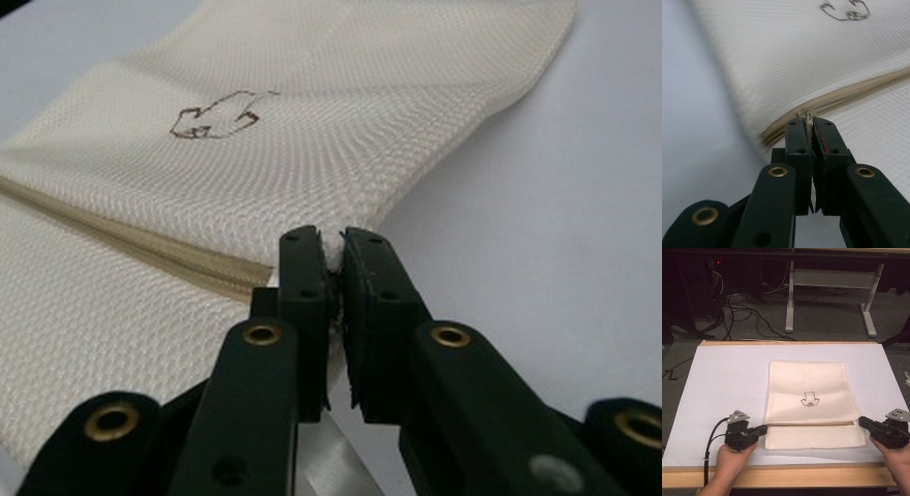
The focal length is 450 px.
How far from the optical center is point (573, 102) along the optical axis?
0.242 metres

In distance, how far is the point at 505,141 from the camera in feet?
0.754

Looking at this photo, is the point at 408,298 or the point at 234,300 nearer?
the point at 408,298

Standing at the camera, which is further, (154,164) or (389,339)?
(154,164)

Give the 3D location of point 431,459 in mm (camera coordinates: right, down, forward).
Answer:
(15, 31, 67)

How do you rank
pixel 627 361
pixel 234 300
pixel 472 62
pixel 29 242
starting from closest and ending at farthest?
pixel 234 300
pixel 627 361
pixel 29 242
pixel 472 62

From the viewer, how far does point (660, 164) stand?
20.8 cm

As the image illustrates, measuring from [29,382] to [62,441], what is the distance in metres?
0.100

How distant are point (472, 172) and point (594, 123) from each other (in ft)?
0.220

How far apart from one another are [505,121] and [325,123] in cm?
9.5

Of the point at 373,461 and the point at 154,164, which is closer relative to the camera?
the point at 373,461

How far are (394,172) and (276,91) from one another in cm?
16.3

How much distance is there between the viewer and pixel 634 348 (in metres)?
0.158

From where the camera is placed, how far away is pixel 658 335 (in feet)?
0.526

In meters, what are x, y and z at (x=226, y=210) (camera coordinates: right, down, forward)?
(-0.035, -0.013, 0.146)

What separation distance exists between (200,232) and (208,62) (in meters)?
0.229

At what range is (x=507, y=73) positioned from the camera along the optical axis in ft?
0.863

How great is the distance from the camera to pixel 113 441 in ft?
0.168

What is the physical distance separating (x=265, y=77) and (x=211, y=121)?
61mm

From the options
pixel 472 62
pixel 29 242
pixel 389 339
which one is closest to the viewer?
pixel 389 339

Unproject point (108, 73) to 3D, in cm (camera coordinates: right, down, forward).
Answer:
(-17.1, -13.5, 33.1)

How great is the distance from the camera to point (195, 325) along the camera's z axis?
0.127m

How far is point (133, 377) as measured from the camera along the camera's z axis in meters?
0.116
